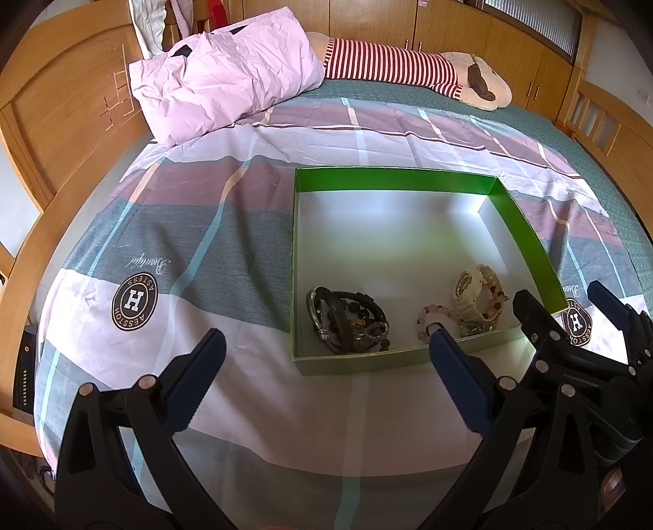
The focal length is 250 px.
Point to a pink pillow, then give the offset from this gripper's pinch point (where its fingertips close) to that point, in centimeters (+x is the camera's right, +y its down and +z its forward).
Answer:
[220, 78], offset (-24.4, -45.5, 30.0)

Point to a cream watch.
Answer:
[476, 296]

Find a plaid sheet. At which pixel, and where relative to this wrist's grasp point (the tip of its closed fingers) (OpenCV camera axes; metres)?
[204,228], offset (-0.165, -0.076, 0.181)

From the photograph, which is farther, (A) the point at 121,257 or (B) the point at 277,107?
(B) the point at 277,107

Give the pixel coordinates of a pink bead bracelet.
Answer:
(433,317)

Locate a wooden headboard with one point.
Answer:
(61, 102)

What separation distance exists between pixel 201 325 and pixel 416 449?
0.24m

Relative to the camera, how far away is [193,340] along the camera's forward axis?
0.714 ft

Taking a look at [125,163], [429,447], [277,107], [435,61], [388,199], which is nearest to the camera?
[429,447]

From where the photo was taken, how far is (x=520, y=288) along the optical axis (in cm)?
24.7

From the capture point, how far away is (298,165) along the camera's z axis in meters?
0.39

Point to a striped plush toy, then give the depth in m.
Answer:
(408, 65), 0.699 m

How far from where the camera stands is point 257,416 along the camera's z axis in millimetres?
184

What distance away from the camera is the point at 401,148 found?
442mm

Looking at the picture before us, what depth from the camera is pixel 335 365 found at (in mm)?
171

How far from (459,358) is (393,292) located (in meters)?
0.19

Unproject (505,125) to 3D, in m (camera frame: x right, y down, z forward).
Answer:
(0.547, -0.411, 0.541)

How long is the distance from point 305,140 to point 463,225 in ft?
1.07

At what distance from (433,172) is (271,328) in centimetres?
25.7

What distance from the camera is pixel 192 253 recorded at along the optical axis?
0.29 m

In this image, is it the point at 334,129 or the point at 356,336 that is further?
the point at 334,129

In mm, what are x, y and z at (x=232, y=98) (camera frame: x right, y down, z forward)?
(-217, -372, 465)

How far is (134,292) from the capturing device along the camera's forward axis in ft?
0.82
